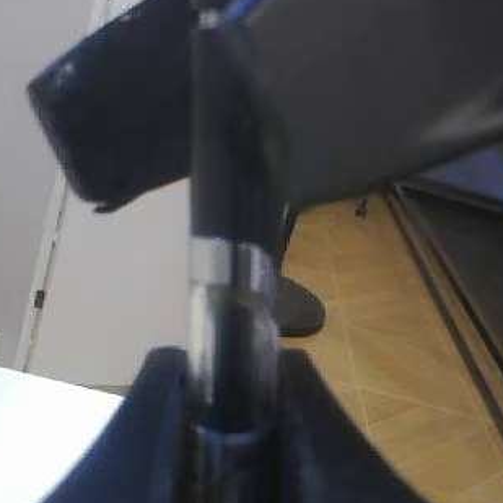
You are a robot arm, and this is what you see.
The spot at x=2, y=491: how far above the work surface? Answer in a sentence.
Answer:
It's 0.0 centimeters up.
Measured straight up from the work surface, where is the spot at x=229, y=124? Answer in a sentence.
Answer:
It's 36.9 centimeters up.
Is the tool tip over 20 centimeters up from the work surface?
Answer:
Yes.
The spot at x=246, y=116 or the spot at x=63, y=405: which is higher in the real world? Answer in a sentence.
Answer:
The spot at x=246, y=116 is higher.
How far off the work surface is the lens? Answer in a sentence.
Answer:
The camera is at 38.6 centimeters.
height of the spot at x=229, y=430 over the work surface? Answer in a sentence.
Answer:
Its height is 33.7 centimeters.
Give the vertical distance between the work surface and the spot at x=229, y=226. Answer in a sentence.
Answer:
Its height is 35.8 centimeters.
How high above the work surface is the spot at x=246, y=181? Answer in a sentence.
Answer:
It's 36.4 centimeters up.
